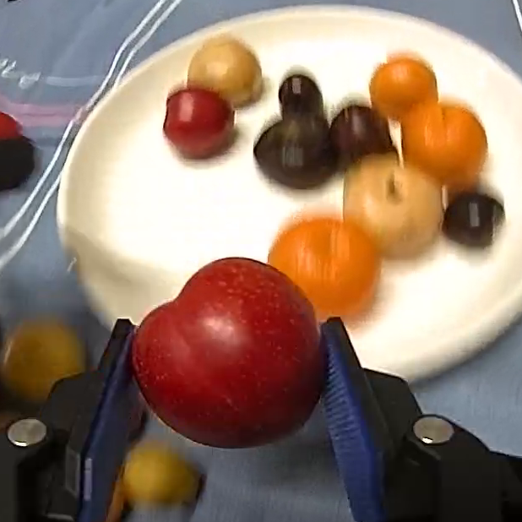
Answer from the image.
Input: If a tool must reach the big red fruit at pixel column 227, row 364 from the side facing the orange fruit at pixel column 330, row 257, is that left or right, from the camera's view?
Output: right
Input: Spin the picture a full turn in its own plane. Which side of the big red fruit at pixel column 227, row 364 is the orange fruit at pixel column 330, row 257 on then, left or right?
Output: right
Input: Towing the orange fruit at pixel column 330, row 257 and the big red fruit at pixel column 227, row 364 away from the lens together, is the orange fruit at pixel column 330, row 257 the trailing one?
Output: no
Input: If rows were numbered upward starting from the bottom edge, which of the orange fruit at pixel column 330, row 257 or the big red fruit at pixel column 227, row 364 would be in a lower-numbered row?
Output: the big red fruit
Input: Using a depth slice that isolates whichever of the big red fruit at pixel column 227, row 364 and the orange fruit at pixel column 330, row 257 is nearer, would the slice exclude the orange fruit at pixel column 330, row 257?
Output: yes
